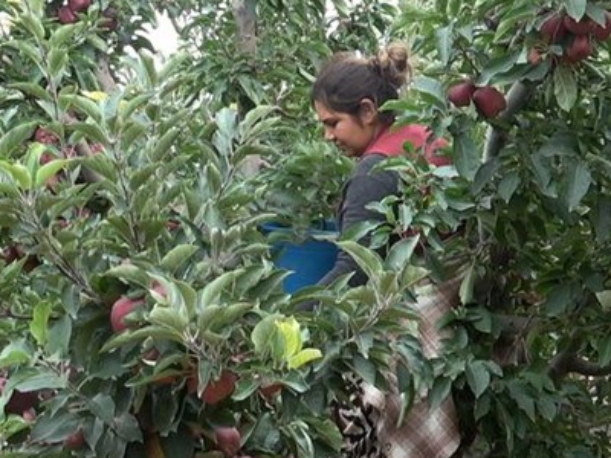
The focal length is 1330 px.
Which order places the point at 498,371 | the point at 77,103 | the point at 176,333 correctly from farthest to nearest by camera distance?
the point at 498,371 > the point at 77,103 > the point at 176,333

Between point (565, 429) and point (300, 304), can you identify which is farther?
point (565, 429)

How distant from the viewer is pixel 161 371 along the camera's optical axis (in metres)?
2.14

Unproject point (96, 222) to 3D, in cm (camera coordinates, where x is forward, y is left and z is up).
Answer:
(244, 38, 1)

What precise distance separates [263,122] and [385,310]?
441 millimetres

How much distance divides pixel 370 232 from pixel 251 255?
449mm

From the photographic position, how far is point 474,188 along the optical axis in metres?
2.82

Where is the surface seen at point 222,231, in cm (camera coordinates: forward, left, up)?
(238, 15, -1)

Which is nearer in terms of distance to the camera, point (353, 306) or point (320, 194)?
point (353, 306)

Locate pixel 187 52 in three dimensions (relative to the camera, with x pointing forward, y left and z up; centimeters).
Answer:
(482, 42, 63)

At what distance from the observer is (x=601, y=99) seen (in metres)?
2.84

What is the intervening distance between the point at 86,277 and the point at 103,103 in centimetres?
31

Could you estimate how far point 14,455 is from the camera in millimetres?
2378

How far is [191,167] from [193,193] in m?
0.86

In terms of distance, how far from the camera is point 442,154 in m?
2.95

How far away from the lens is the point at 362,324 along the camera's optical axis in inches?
95.6

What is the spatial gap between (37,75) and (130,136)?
0.85 m

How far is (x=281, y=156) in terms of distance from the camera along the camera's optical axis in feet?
12.8

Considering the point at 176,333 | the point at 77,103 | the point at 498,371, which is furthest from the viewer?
the point at 498,371

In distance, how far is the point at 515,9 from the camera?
2686mm

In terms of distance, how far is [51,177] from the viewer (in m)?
2.39

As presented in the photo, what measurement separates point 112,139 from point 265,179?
4.47ft
